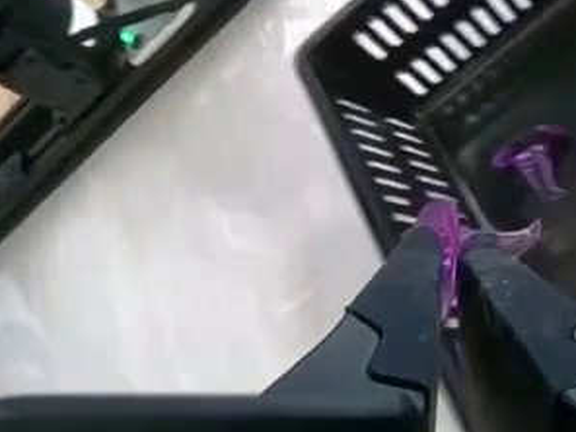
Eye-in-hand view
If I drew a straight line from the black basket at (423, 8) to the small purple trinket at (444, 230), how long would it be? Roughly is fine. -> 12 centimetres
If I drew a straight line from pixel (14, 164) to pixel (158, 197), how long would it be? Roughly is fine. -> 12 centimetres
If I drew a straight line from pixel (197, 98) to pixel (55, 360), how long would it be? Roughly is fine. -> 15 centimetres
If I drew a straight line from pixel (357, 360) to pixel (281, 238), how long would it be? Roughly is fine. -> 21 centimetres
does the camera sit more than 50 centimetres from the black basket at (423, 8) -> no
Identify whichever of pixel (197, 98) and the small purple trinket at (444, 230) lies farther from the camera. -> pixel (197, 98)
